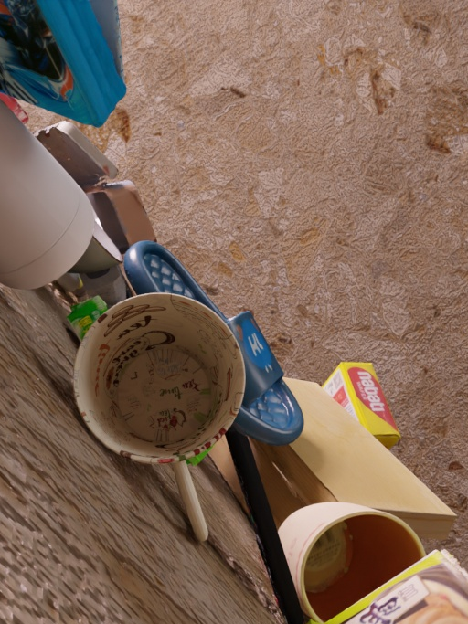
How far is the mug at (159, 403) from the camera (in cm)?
43.6
